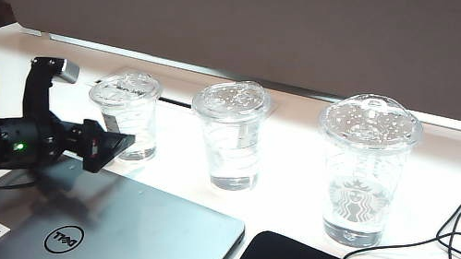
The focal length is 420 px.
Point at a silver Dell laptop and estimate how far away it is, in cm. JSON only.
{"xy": [93, 250], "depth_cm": 43.9}
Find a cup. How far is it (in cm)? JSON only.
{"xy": [370, 133], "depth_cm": 39.3}
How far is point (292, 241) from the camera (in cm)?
46.5
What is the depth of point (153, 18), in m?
0.869
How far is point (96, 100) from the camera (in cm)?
55.5
